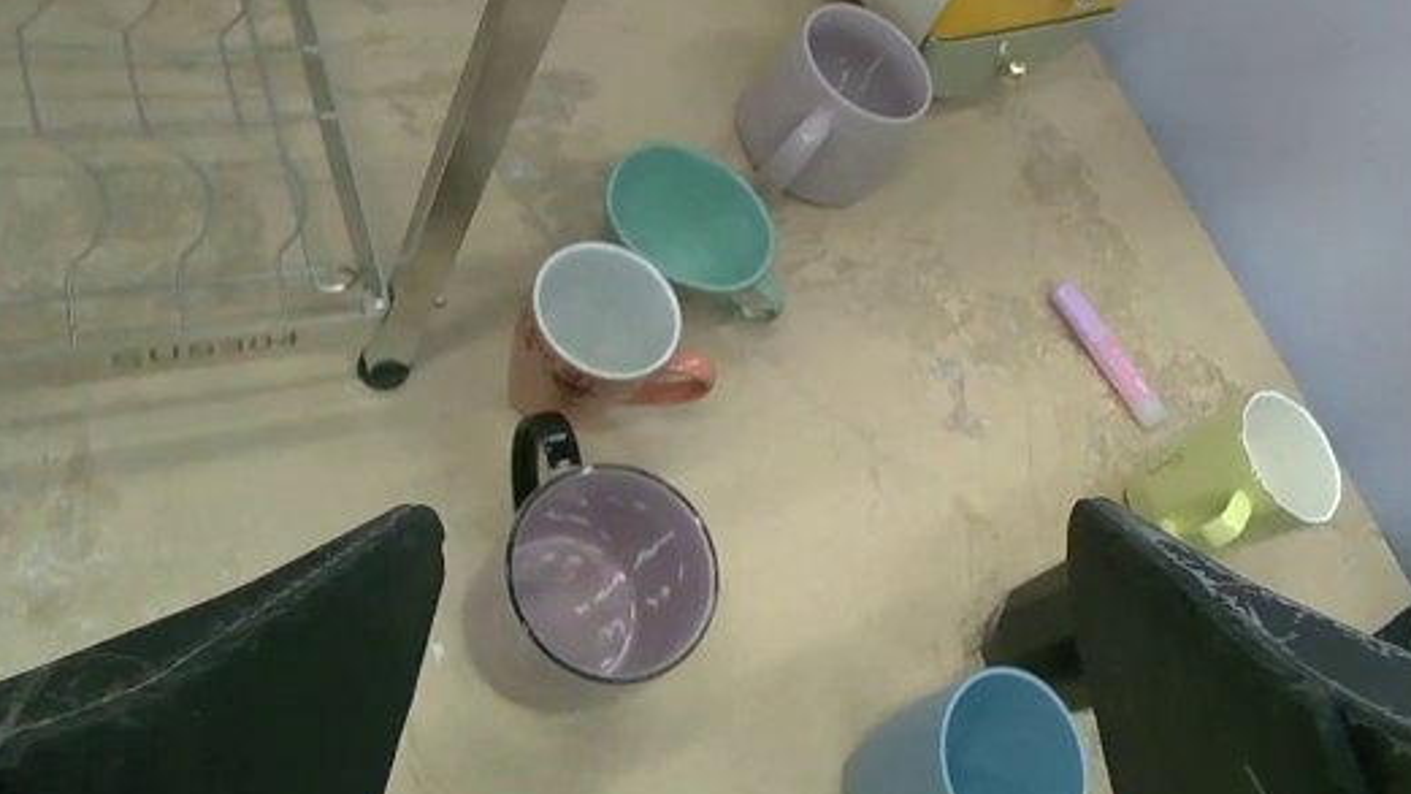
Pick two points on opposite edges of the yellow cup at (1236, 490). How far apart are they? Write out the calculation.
True span ≈ 7.3 cm
Opposite edges: (1204, 424), (1260, 538)
Span in pixels = √((1260 − 1204)² + (538 − 424)²) = 127 px
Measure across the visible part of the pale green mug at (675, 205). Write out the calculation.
True span ≈ 10.6 cm
Opposite edges: (620, 162), (778, 285)
Span in pixels = √((778 − 620)² + (285 − 162)²) = 200 px
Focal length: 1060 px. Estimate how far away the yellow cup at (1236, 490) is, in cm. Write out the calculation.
Distance = focal length × true span ÷ span in pixels = 1060 × 7.3 ÷ 127 = 60.9 cm
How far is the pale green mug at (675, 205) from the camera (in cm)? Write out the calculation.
Distance = focal length × true span ÷ span in pixels = 1060 × 10.6 ÷ 200 = 56.2 cm
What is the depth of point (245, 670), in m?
0.095
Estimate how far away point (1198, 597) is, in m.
0.104
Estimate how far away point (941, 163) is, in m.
0.768
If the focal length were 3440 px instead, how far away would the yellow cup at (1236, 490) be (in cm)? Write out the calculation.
Distance = focal length × true span ÷ span in pixels = 3440 × 7.3 ÷ 127 = 197.7 cm
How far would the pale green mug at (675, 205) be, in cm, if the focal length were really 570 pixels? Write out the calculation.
Distance = focal length × true span ÷ span in pixels = 570 × 10.6 ÷ 200 = 30.2 cm
